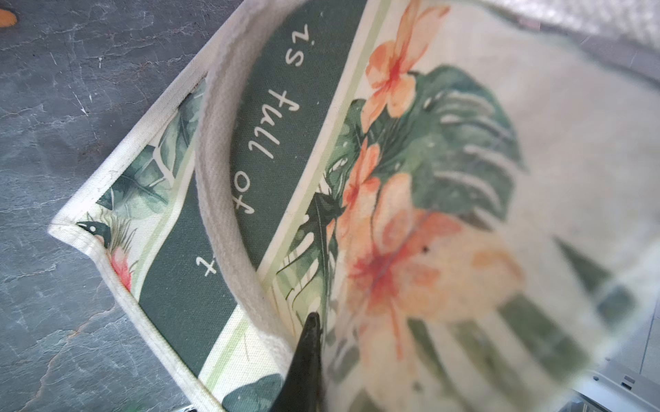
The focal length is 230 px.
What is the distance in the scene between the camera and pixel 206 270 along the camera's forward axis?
16.6cm

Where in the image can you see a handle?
(221, 179)

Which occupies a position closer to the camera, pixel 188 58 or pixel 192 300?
pixel 192 300

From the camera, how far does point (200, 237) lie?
160 millimetres

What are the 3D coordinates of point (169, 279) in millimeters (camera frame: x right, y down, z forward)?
(-116, 55, 167)

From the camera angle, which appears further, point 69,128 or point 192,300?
point 69,128

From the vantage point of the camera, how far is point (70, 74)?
0.201 meters

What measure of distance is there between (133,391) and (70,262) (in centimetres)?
15.3

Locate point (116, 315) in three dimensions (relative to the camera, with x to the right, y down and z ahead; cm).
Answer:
(-22.2, 11.4, 24.0)

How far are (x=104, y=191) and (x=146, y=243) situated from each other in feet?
0.224

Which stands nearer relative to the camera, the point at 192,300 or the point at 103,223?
the point at 192,300

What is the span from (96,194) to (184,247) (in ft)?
0.385

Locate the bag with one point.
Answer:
(446, 179)

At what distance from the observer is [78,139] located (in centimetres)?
20.9

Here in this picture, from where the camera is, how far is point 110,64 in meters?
0.210

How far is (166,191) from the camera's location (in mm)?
179

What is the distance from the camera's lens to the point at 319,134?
13.5cm

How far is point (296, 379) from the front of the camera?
0.060m

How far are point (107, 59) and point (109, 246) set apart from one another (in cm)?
15.8
